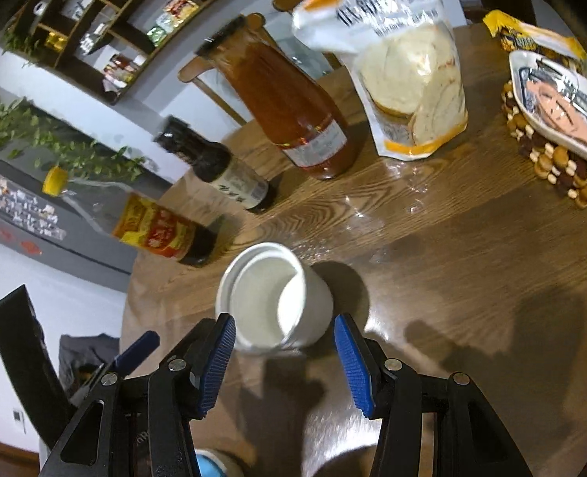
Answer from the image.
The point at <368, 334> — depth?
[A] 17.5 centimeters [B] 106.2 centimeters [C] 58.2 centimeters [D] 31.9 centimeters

[A] 17.5 centimeters

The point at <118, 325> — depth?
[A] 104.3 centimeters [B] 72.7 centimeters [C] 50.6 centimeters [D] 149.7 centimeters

[D] 149.7 centimeters

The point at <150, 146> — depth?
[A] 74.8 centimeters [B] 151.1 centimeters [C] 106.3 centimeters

[C] 106.3 centimeters

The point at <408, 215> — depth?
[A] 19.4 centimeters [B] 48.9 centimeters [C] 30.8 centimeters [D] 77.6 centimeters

[A] 19.4 centimeters

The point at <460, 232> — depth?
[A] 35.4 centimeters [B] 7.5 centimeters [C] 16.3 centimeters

[C] 16.3 centimeters

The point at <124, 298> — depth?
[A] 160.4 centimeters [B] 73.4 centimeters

[A] 160.4 centimeters

